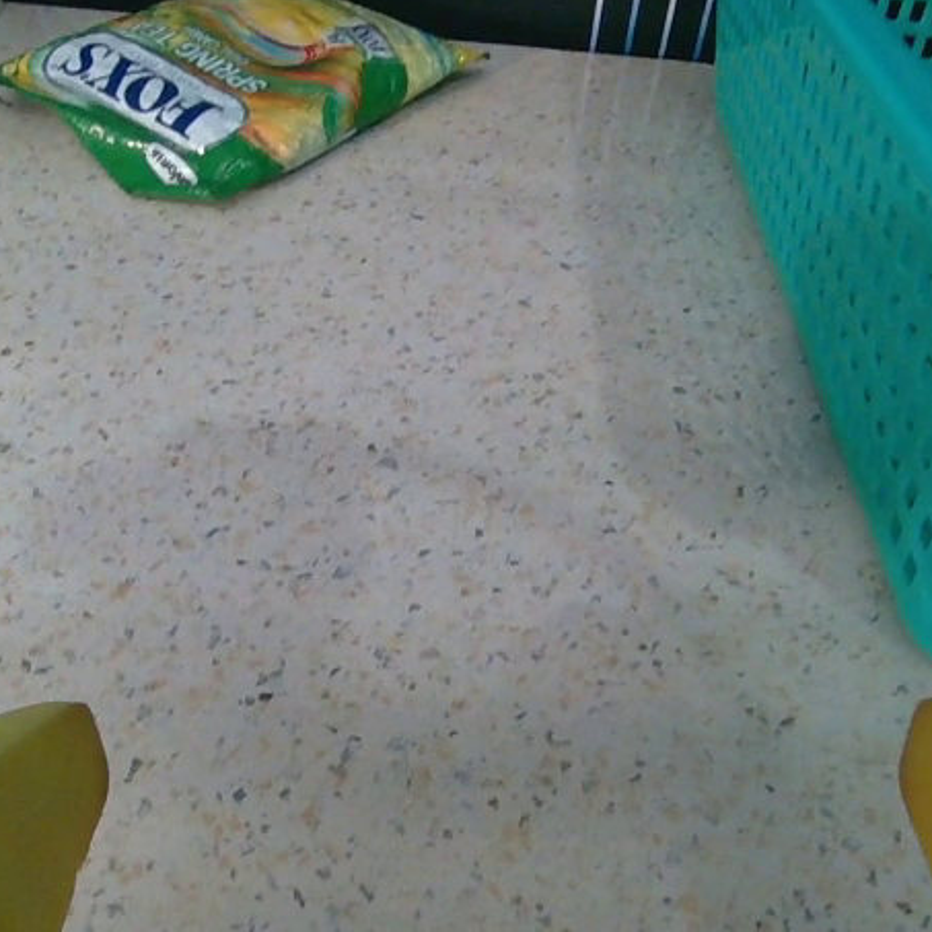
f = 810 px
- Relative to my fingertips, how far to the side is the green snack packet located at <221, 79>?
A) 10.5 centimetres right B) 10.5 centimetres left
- B)
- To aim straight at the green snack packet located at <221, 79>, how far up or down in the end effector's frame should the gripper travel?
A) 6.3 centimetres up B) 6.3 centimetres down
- A)
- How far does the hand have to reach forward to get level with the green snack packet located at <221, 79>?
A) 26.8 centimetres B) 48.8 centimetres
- A)
